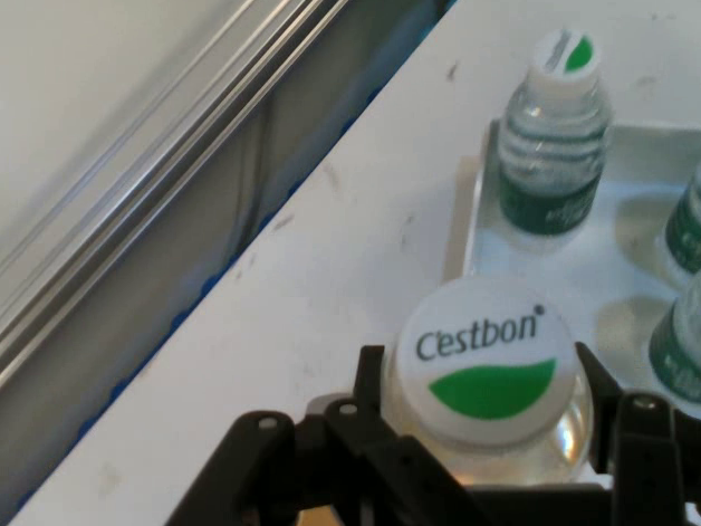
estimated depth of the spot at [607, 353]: 44.3 centimeters.
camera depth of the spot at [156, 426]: 49.2 centimeters.
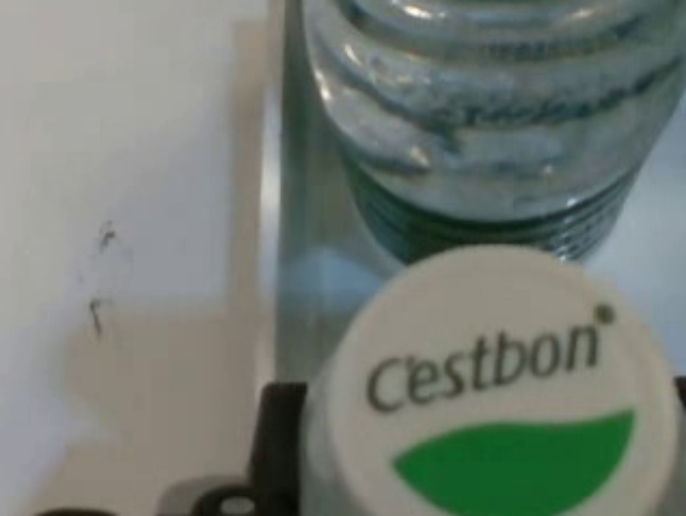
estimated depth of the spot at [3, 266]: 32.5 centimeters.
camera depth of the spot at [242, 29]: 33.0 centimeters.
